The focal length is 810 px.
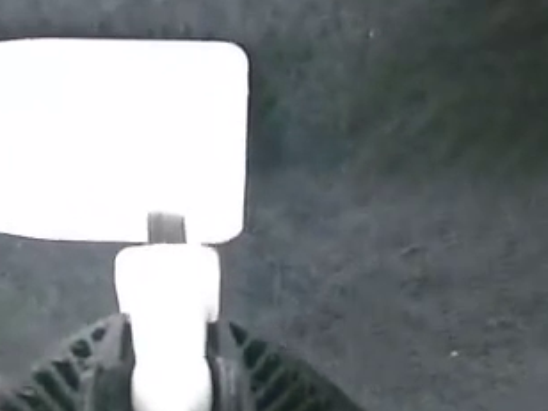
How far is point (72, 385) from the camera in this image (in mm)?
110

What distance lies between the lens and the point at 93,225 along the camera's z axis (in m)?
0.136

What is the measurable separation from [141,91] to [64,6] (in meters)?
0.018

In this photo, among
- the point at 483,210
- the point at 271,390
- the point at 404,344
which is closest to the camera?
the point at 271,390

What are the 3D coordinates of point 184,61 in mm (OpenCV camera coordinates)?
(-14, -22, 125)

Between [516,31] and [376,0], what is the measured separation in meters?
0.022

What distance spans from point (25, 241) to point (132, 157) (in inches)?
1.83

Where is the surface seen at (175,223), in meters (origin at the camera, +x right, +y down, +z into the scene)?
(-0.016, 0.003, 0.129)

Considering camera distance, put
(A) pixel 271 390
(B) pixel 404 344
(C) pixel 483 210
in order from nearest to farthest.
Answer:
1. (A) pixel 271 390
2. (C) pixel 483 210
3. (B) pixel 404 344

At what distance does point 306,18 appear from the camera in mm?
125

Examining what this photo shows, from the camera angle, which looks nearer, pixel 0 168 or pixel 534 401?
pixel 0 168

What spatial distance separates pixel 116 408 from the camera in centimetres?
11.9

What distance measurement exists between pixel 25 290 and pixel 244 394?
0.078 metres

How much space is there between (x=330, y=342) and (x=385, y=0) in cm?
8.4

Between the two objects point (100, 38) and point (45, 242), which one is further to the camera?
point (45, 242)

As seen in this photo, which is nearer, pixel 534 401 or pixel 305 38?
pixel 305 38

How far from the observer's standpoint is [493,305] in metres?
0.168

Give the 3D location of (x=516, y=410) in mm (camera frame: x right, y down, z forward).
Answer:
(57, 48, 194)

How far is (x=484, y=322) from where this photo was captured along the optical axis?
6.80 inches

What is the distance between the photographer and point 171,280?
0.123 m

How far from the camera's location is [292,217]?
15.4 centimetres

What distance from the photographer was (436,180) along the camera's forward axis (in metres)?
0.146
